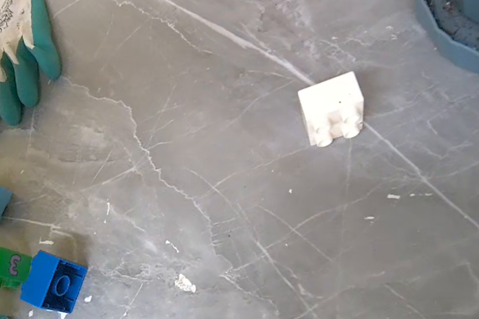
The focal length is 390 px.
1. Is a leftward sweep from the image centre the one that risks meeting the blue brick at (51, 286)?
Yes.
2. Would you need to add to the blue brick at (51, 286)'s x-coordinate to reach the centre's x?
Yes.
